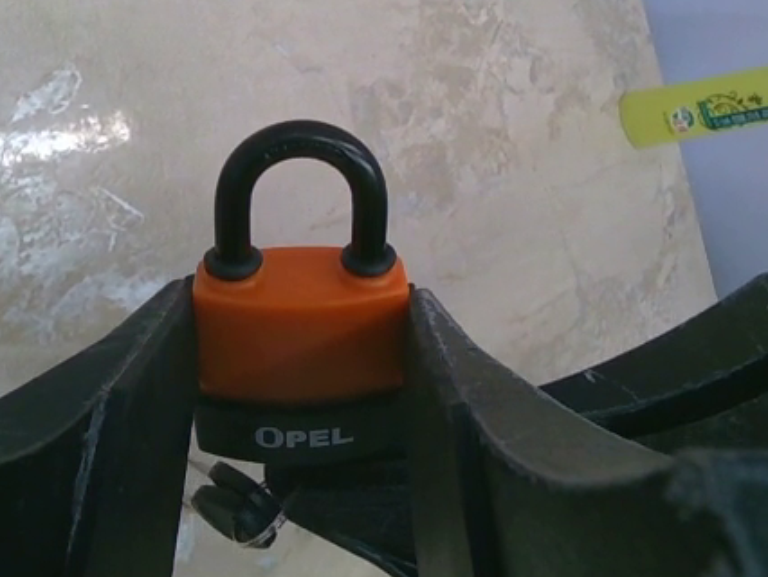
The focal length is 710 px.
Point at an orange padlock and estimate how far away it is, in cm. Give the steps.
Pixel: (298, 325)
Opposite edges: (301, 121), (301, 462)
Span in the image = 462 - 121 = 341 px
Real span ≈ 6.8 cm
Distance = focal length × real span / span in the image = 710 × 6.8 / 341 = 14.2 cm
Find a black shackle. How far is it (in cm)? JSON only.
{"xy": [233, 258], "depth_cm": 13.3}
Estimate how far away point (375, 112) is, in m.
0.387
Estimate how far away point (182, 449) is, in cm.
12.3
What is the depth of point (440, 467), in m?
0.095
